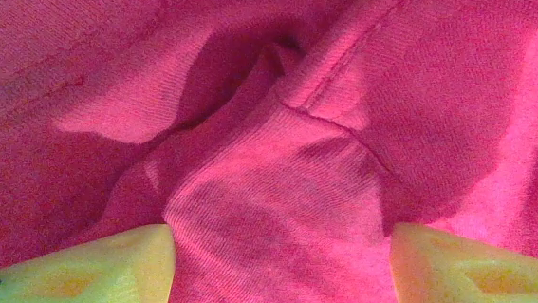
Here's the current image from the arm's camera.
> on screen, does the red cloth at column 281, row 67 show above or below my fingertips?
Above
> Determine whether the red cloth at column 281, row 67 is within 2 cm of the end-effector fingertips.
No
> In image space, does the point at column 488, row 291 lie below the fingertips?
Yes
